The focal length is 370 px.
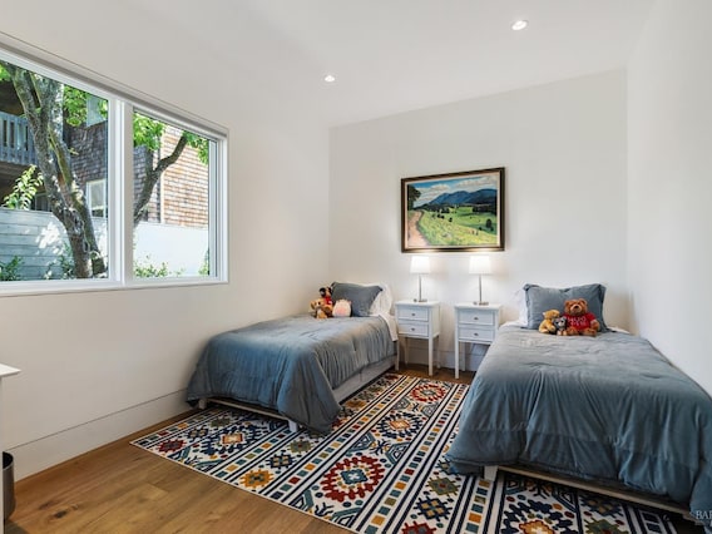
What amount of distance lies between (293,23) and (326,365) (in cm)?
244

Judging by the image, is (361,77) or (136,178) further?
(361,77)

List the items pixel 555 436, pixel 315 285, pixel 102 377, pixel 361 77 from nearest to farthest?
pixel 555 436
pixel 102 377
pixel 361 77
pixel 315 285

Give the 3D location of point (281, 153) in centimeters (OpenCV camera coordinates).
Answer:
(-78, -118, 386)

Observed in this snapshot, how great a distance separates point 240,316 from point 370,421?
1.46m

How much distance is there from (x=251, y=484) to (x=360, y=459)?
62cm

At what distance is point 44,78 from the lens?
207 centimetres

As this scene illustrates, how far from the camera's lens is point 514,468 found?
1954mm

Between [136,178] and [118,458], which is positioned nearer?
[118,458]

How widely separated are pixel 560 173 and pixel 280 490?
3.53 meters

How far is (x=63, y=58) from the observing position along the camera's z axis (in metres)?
2.04

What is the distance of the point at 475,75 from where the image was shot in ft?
11.4

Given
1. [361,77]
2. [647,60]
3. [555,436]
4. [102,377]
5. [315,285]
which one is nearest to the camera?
[555,436]

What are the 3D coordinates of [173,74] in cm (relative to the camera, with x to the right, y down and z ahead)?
(-134, -141, 269)

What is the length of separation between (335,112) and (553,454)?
380 centimetres

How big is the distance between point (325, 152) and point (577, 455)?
3964 mm

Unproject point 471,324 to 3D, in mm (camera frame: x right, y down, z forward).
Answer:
(1098, 545, 3634)

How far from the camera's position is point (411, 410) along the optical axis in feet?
9.47

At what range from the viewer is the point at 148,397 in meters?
2.52

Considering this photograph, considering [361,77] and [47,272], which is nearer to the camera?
[47,272]

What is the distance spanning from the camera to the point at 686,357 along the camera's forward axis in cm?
204

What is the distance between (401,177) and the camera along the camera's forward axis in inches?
170

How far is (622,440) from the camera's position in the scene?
173 cm
